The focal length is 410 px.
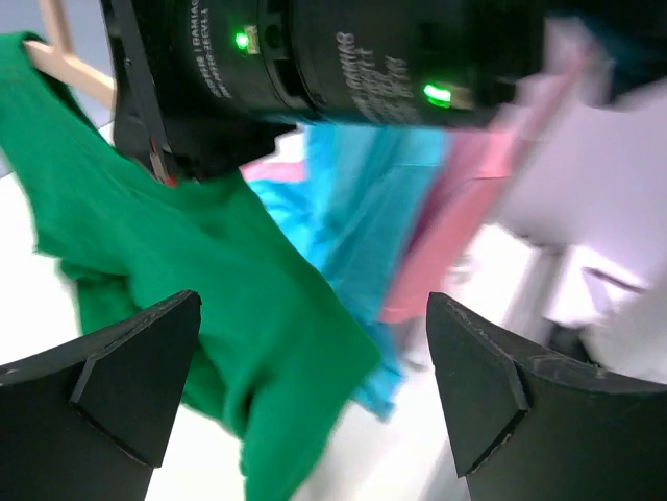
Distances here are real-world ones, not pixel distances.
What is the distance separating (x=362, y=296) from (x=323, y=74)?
33.5cm

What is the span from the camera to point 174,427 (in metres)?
0.437

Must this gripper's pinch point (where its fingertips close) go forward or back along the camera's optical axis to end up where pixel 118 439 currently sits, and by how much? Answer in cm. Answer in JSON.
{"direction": "back", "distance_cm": 5.6}

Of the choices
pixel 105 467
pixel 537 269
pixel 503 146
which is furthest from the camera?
pixel 537 269

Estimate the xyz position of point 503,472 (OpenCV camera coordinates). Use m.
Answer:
(0.037, 0.045, 0.084)

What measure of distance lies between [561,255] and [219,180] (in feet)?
2.279

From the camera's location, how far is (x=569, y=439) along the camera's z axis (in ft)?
0.199

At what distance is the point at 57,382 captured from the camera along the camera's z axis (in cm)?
7.4

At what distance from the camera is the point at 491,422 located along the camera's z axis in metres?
0.090

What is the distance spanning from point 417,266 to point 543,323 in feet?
1.081

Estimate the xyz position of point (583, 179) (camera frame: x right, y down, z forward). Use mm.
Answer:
(405, -119, 637)

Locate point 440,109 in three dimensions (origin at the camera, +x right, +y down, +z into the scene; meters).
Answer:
(0.029, -0.037, 0.104)

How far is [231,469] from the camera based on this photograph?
42.4 centimetres

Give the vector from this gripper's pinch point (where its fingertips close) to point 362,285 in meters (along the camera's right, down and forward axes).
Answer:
(0.043, 0.015, 0.275)

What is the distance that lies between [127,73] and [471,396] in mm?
157

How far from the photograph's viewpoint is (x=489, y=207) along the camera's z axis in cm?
35.5

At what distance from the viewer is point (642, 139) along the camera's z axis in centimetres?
56.1

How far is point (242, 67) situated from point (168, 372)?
3.79 inches

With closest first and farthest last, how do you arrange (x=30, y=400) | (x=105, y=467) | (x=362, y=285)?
(x=30, y=400) < (x=105, y=467) < (x=362, y=285)

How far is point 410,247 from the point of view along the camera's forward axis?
0.379m

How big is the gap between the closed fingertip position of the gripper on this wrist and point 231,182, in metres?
0.075

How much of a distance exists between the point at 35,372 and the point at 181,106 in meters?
0.106

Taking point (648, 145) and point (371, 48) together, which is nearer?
point (371, 48)

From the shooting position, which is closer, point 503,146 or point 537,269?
point 503,146

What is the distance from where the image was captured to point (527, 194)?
704 millimetres

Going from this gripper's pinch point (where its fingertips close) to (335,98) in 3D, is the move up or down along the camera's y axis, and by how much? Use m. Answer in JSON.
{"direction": "up", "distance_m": 0.062}

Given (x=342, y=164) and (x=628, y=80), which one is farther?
(x=342, y=164)
